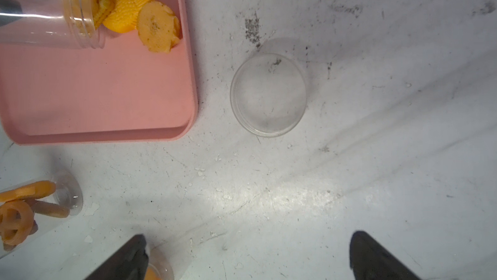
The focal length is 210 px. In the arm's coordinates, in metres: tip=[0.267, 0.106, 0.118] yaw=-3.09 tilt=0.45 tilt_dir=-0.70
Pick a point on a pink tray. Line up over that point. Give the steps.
Pink tray: at (119, 92)
Spot straight below the gripper: (287, 164)
Error right in the picture ≈ -0.185 m
Error up in the picture ≈ 0.058 m
Picture right, in the arm's axes = (cos(yaw), sin(yaw)) = (cos(-3.09), sin(-3.09)) = (-0.999, -0.052)
Picture up, in the arm's axes = (-sin(yaw), cos(yaw)) = (0.052, -0.999)
Move = error right × picture right + error up × picture up = -0.185 × (-0.999, -0.052) + 0.058 × (0.052, -0.999) = (0.188, -0.048) m
Goal = tip + move = (0.267, 0.106) + (0.188, -0.048) = (0.455, 0.058) m
Distance to move = √(0.188² + (-0.048)²) = 0.194 m
Already lined up (within 0.02 m)? 0.194 ≥ 0.02, so no
